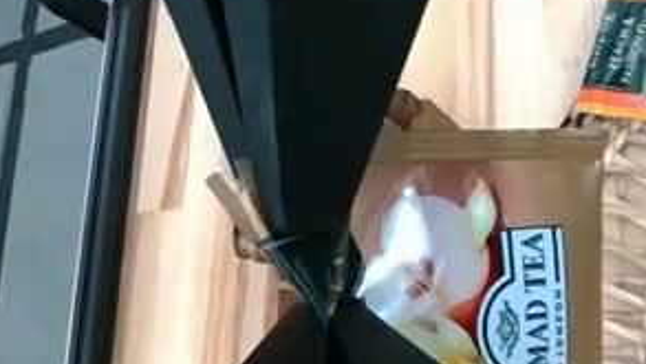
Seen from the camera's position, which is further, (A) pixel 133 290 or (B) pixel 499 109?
(A) pixel 133 290

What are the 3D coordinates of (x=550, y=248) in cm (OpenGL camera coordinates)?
(3.6, -1.1, -11.8)

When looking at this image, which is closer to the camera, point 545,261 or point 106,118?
point 545,261

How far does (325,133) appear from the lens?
9.6cm

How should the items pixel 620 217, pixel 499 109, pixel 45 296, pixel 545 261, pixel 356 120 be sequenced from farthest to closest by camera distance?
pixel 45 296, pixel 499 109, pixel 620 217, pixel 545 261, pixel 356 120

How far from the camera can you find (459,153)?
115 mm

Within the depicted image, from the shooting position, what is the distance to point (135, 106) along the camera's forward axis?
48.4 cm

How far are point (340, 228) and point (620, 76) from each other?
0.25m

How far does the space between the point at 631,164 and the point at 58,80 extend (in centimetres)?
189.4

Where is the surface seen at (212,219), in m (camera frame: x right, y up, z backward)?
(-0.066, -0.022, -0.421)

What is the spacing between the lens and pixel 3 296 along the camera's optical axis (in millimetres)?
1855

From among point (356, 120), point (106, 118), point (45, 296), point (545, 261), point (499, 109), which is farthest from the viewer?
point (45, 296)

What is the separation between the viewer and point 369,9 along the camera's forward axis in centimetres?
9.1

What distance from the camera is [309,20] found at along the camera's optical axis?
88mm

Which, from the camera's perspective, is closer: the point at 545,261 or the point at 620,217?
the point at 545,261

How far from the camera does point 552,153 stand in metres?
0.12

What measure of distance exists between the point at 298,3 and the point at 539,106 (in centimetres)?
27.0

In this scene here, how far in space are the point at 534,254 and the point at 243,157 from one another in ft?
0.17

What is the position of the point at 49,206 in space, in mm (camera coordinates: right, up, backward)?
(-727, -64, -1842)

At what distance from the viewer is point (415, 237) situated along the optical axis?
113 millimetres

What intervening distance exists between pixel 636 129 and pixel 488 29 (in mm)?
90

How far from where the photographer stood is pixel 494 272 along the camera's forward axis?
0.381 feet

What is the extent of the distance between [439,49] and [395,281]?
278 mm
